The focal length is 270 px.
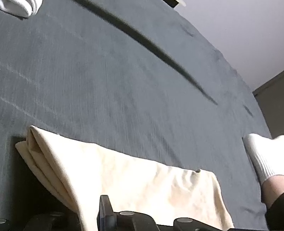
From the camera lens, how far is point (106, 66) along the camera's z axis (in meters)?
0.247

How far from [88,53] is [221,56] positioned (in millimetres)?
627

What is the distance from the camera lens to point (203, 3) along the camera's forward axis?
1.859m

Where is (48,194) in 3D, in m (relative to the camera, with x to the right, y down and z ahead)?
(-0.049, 0.043, 0.132)

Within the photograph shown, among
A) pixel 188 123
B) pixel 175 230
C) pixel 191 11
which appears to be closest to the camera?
pixel 175 230

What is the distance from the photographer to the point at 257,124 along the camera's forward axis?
69.9 centimetres

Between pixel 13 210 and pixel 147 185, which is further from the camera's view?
pixel 147 185

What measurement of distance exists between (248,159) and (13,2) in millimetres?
470

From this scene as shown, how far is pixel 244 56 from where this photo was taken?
236.3 cm

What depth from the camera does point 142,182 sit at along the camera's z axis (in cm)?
18.6

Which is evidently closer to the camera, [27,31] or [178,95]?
[27,31]

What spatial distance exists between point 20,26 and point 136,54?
0.504 feet

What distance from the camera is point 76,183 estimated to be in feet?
0.379

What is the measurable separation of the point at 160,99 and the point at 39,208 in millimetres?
197

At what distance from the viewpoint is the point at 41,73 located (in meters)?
0.178

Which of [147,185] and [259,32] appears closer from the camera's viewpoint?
[147,185]

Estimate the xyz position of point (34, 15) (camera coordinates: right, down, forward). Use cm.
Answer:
(-9.0, -9.0, 20.8)

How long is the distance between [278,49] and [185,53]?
235.7 cm

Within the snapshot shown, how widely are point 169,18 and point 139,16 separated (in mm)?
163

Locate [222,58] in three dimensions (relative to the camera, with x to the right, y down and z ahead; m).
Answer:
(0.248, -0.171, 0.771)

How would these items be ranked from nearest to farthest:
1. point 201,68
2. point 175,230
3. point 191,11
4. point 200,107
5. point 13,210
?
point 175,230 → point 13,210 → point 200,107 → point 201,68 → point 191,11

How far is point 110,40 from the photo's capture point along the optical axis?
0.929 ft

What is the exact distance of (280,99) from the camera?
100.28 inches
